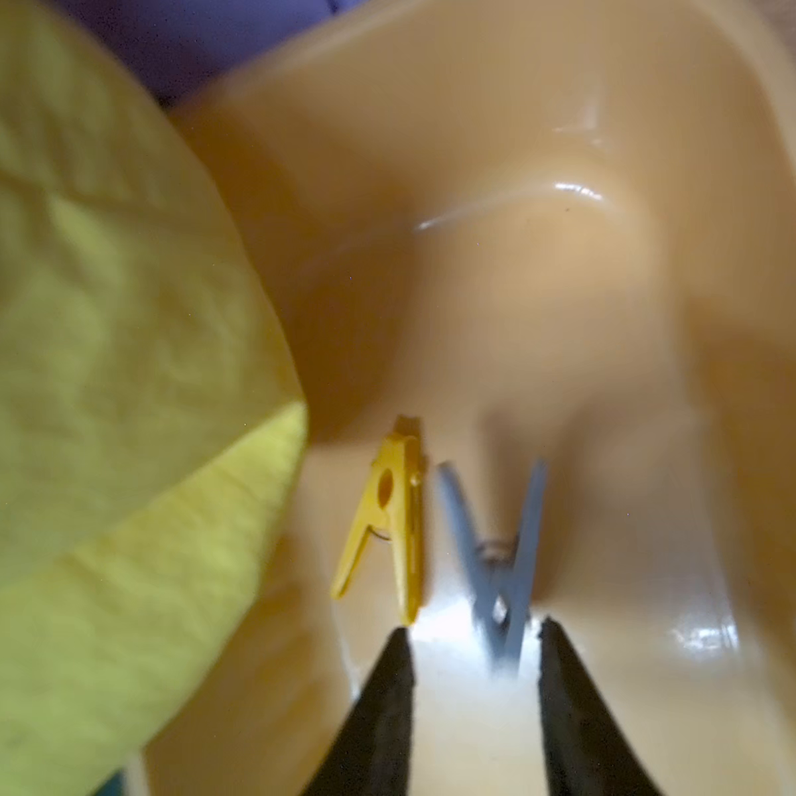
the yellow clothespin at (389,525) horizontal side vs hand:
left
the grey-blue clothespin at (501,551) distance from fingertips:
5 cm
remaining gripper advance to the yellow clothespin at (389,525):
4 cm
